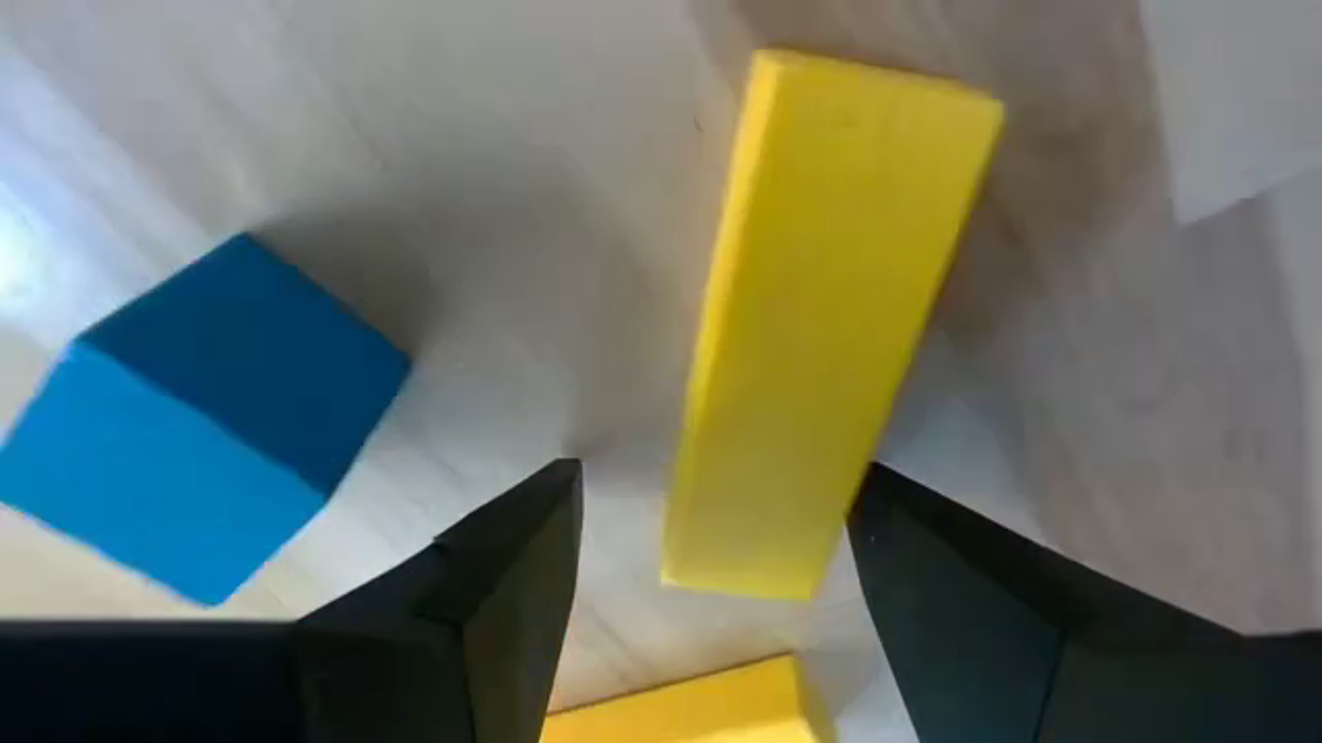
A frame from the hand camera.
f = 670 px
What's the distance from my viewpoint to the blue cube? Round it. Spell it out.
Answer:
Seven centimetres.
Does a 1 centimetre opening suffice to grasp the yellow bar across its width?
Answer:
Nope.
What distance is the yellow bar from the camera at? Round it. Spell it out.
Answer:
Eight centimetres.
